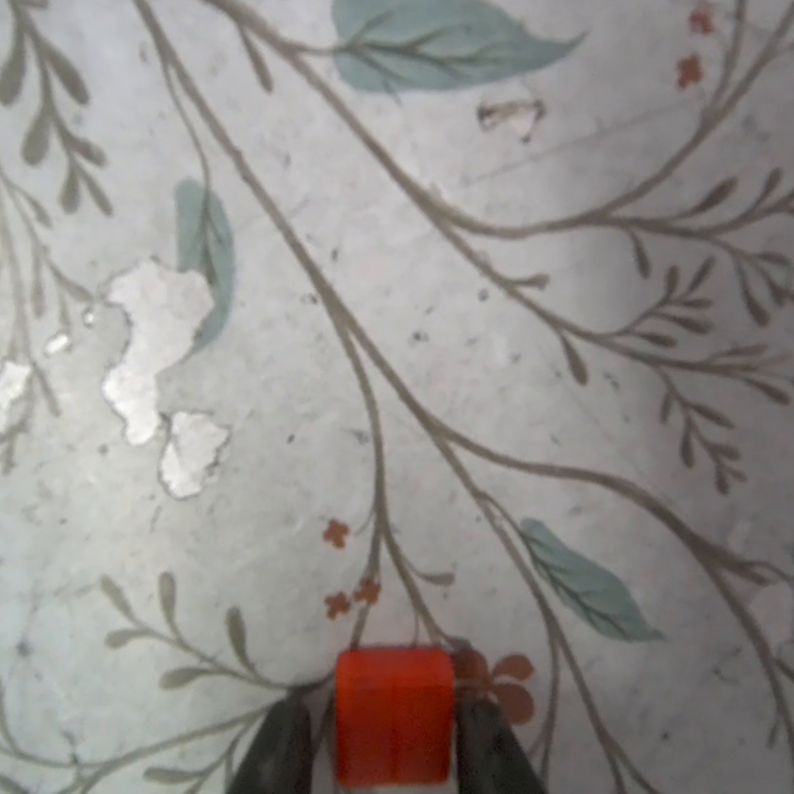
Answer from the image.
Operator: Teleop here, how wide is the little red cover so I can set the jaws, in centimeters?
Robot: Approximately 1.8 centimetres.
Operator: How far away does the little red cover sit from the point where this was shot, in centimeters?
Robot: Estimated at 9.1 centimetres.
